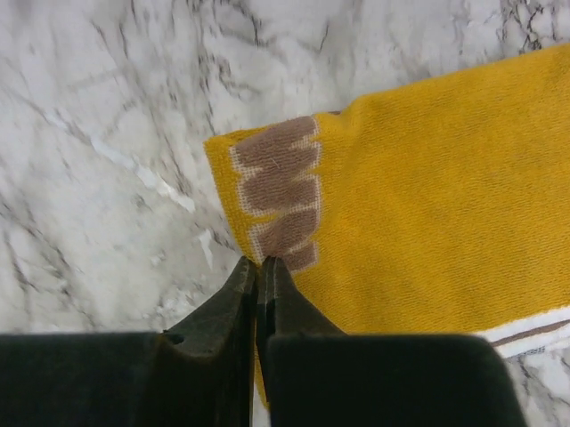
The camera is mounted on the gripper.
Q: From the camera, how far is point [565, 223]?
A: I'd say 17.7 centimetres.
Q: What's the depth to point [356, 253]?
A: It's about 17.8 centimetres away.
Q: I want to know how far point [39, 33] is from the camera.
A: Depth: 19.2 centimetres.
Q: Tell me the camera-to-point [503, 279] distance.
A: Roughly 17.6 centimetres.
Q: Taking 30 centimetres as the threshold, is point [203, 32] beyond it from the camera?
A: No
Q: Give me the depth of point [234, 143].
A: Looks like 13.6 centimetres.
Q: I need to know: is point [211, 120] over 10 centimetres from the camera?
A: Yes
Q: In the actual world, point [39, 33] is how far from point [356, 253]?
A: 19.2 centimetres
